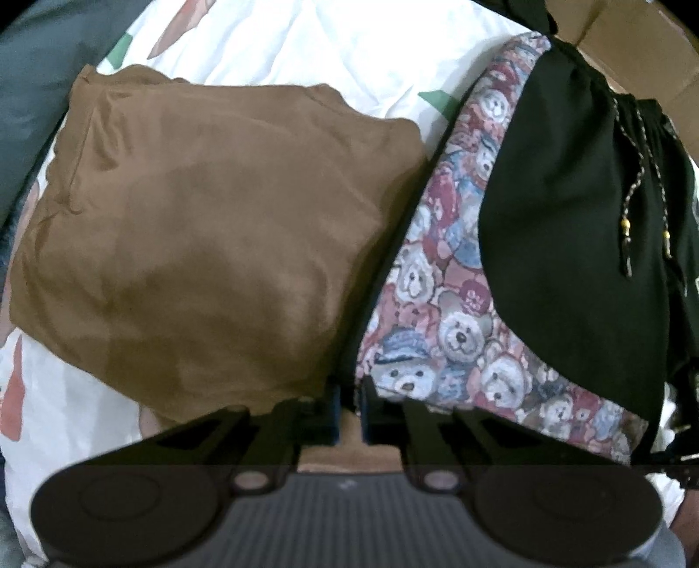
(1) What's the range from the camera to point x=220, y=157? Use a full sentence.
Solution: The distance from the camera to point x=220, y=157 is 199 mm.
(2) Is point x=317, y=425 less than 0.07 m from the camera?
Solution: no
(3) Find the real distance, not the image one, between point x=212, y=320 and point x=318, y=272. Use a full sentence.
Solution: Going straight from point x=212, y=320 to point x=318, y=272 covers 69 mm.
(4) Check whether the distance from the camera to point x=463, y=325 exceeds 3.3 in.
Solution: yes
